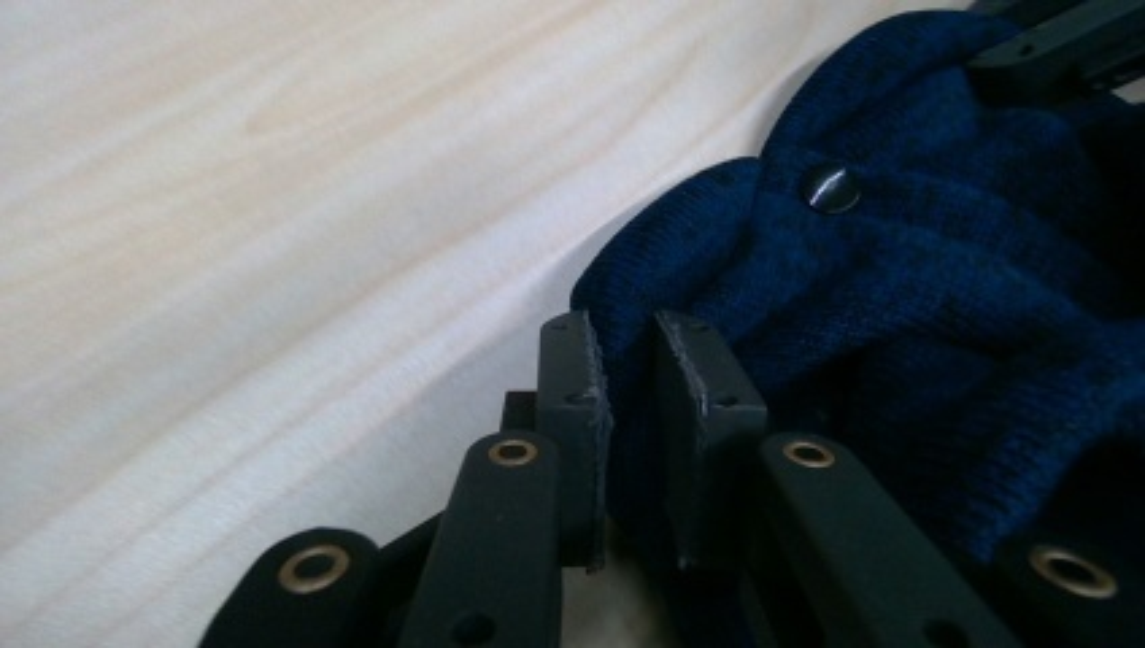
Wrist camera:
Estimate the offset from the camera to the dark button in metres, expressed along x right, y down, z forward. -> (0.050, -0.027, 0.115)
